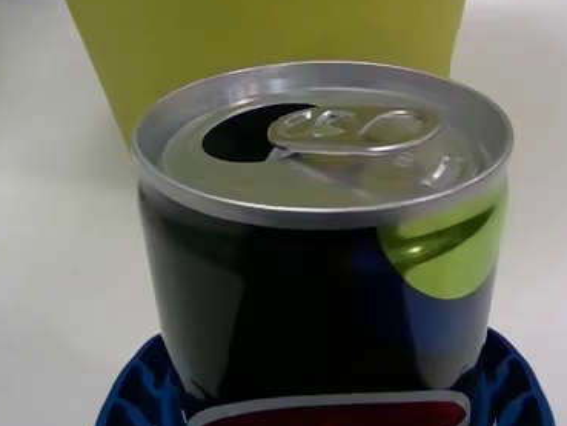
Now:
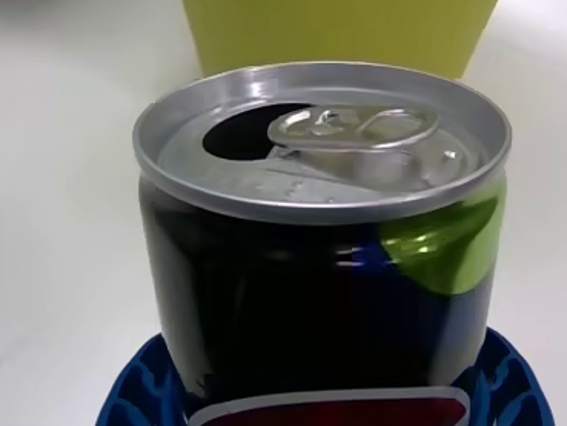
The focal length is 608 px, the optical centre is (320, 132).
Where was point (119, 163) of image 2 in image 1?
[17, 266]
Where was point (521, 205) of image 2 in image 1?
out of view
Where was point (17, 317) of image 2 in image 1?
out of view
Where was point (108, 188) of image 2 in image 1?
[6, 303]
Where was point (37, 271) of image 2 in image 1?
out of view
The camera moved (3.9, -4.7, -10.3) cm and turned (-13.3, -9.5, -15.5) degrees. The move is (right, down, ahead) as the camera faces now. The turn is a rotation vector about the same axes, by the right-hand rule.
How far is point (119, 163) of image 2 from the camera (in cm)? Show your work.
Match in image 1: (17, 266)
Lens distortion: small
Without the rotation = (17, 266) rotated by (13.3, 9.5, 15.5) degrees = (131, 54)
Parallax in y = 54 - 163 = -109 px
Pixels from centre = 54 - 132 = -78 px
Depth = (focal length × move down - pixels from centre × move ahead) / parallax = (608 × (-4.7) - (-78) × (-10.3)) / (-109) = (-2857.6 - 803.4) / (-109) = -3661 / (-109) = 33.6 cm
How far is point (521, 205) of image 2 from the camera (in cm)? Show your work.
Match in image 1: out of view, so can't triangulate
Estimated depth ≈ 33.1 cm
